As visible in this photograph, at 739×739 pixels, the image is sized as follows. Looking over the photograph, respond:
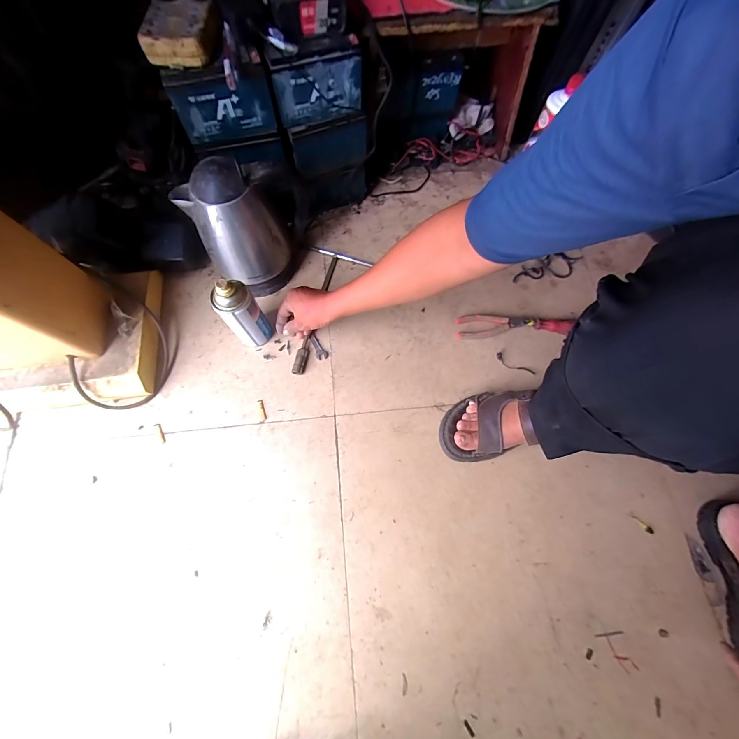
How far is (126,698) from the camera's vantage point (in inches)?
19.39

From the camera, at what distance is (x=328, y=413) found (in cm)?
61.8

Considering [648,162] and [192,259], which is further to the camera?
[192,259]

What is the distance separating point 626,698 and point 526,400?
18.49 inches

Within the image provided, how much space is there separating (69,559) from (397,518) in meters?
0.57

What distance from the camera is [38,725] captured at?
48.3 centimetres

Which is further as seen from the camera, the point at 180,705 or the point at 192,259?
the point at 192,259

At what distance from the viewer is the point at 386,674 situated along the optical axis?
497 mm

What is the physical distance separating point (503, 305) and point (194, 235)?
2.237 ft

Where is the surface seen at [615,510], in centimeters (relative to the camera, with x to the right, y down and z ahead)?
(44.0, 25.2, 57.5)

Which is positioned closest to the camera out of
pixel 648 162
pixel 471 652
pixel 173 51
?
pixel 648 162

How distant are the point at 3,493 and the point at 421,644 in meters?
0.77

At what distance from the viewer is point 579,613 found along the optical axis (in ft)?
1.71

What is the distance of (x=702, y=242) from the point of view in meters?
0.18

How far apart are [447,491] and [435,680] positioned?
0.906ft

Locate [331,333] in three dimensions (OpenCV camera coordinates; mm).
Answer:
(-80, -75, 669)

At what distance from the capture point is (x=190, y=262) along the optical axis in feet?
2.21

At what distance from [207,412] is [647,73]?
678 millimetres

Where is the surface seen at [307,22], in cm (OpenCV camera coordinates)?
(-9.5, -53.6, 49.5)

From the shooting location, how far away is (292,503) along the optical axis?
56.9 cm

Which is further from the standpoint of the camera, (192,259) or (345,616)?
(192,259)

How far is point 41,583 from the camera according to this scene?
0.54m

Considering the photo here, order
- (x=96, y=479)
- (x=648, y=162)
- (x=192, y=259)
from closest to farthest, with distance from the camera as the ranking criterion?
(x=648, y=162) < (x=96, y=479) < (x=192, y=259)
